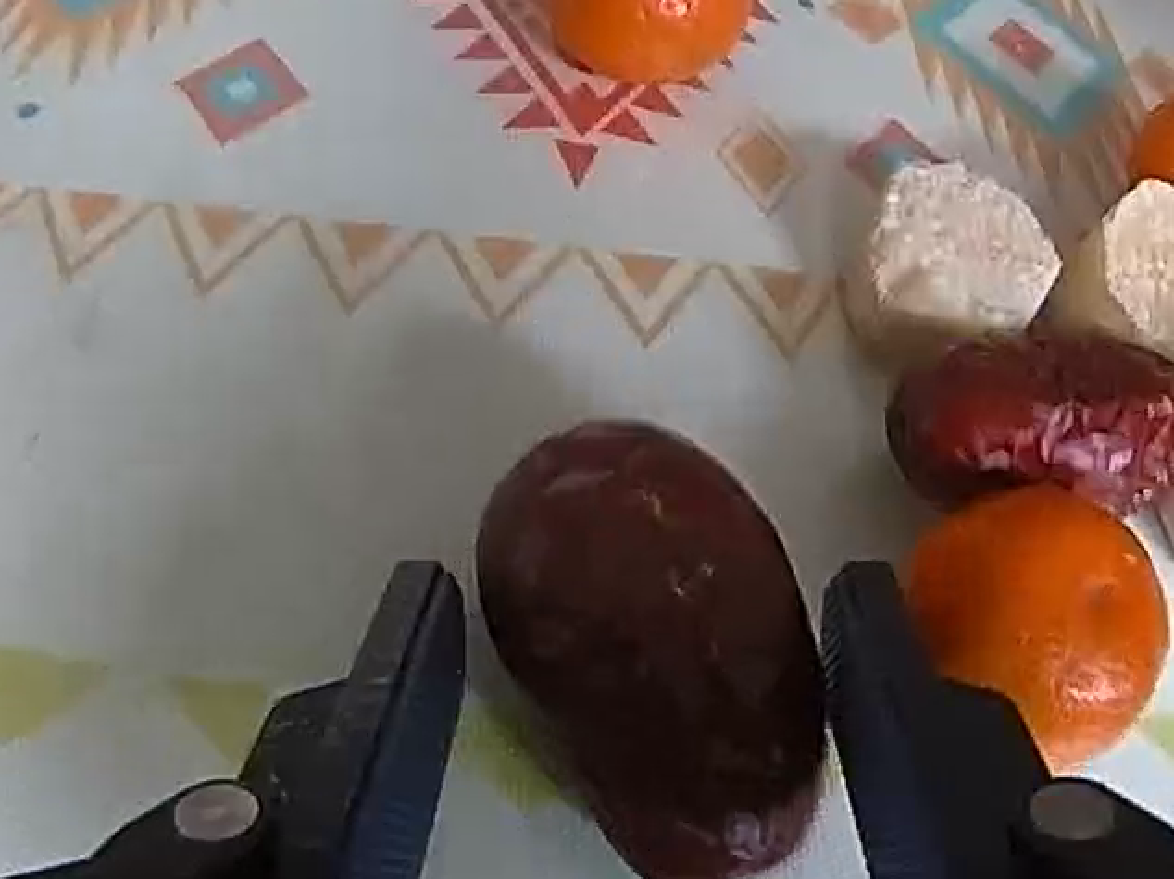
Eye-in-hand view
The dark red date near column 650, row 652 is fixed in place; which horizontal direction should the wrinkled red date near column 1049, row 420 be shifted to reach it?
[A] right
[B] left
[B]
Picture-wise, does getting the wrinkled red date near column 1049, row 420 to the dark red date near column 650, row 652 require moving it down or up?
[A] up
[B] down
[B]
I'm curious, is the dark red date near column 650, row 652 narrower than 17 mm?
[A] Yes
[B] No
[B]
